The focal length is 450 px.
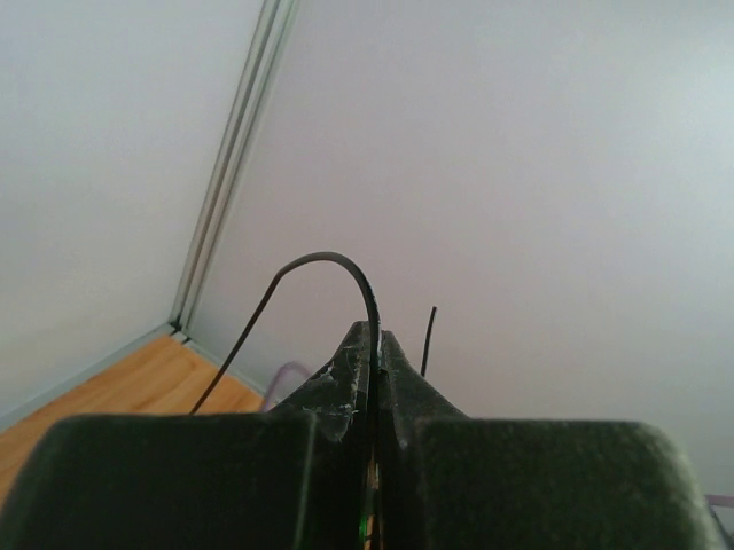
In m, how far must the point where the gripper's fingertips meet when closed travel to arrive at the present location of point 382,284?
0.593

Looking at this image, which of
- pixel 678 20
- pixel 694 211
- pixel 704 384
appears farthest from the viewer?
pixel 704 384

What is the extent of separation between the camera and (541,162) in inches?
24.01

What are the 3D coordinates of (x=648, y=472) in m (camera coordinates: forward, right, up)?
(0.031, 0.019, -0.014)

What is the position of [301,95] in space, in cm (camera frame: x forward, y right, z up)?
(68.5, -11.2, 28.2)

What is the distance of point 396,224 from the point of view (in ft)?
2.306

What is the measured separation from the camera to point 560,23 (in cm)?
55.3

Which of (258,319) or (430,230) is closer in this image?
(430,230)

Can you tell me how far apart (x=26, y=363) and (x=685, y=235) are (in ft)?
2.887

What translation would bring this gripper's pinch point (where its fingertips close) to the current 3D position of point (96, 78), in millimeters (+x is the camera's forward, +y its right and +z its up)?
(304, -283, 224)

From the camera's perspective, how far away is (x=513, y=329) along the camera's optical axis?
2.288 ft

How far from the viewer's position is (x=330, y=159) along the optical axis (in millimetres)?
702

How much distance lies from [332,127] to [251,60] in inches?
6.04

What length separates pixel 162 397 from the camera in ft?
2.354

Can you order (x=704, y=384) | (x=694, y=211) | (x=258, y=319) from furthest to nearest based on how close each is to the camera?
(x=258, y=319) → (x=704, y=384) → (x=694, y=211)

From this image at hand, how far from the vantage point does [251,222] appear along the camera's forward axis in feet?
2.571

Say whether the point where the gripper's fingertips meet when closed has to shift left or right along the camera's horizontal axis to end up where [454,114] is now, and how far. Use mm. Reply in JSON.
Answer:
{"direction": "right", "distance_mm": 114}

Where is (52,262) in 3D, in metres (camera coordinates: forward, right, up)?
(0.527, -0.383, 0.019)

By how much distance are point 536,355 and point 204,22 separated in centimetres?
65.4

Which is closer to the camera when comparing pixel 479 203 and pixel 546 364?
pixel 479 203

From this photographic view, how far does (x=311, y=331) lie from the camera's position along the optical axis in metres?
0.815

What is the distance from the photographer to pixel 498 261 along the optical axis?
2.205 ft

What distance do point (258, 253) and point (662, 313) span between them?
2.108ft

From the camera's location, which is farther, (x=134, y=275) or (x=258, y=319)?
(x=258, y=319)

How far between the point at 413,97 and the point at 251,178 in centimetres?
30.2

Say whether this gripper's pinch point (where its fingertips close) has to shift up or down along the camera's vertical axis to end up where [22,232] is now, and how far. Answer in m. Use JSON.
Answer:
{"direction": "up", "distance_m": 0.068}

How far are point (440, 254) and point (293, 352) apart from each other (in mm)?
343
